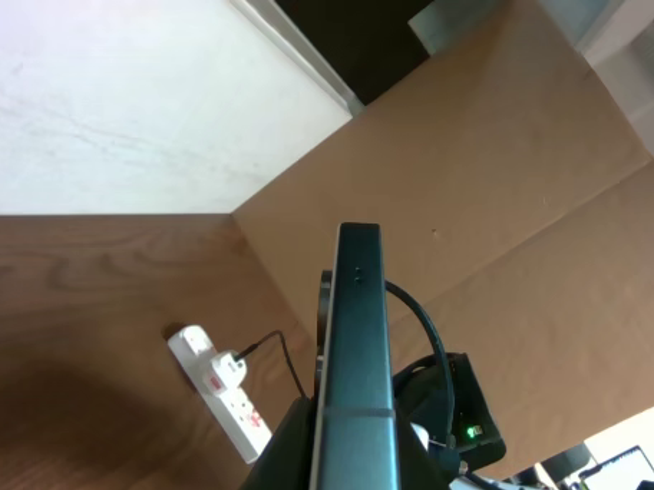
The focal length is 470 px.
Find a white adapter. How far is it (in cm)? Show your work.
Pixel: (215, 371)
Edges: (207, 402), (242, 378)
Span in pixels = √((242 - 207)² + (402 - 378)²) = 42 px
Actual span ≈ 5.8 cm
Depth = focal length · actual span / span in pixels = 470 · 5.8 / 42 = 64.9 cm
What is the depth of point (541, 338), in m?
0.913
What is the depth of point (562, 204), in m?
0.877
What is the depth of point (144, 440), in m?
0.515
